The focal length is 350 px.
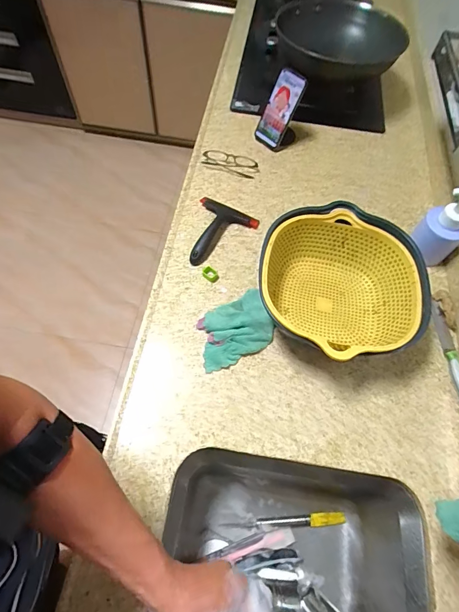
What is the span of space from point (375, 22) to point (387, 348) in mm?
810

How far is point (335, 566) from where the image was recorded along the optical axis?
0.68 meters

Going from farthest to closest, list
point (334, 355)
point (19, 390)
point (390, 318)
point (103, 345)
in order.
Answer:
point (103, 345)
point (390, 318)
point (334, 355)
point (19, 390)

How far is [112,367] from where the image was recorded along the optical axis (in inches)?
52.81

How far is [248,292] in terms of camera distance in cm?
68.0

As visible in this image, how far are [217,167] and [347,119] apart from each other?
38.5 cm

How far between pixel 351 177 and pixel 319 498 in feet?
2.36

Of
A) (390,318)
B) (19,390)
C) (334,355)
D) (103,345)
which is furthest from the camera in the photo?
(103,345)

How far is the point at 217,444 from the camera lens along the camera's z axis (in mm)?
555

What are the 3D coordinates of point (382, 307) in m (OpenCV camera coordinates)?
(0.280, 0.003, 0.648)

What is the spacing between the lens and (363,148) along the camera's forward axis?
0.90m

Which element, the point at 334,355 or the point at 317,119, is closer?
the point at 334,355

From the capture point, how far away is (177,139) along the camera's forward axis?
194.9 centimetres

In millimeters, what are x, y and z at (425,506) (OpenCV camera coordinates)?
(293, 300, 530)

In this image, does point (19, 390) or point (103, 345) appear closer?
point (19, 390)

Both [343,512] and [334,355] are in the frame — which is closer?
[334,355]

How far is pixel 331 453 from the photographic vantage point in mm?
560

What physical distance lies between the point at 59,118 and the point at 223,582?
2244mm

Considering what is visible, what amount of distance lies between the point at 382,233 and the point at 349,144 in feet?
1.21

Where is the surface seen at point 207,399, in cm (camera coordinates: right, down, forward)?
(-3.7, 15.5, 58.9)

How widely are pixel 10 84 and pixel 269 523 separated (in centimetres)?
231.0

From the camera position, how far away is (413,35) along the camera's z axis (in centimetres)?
101.3

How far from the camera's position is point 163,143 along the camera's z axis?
1956 millimetres
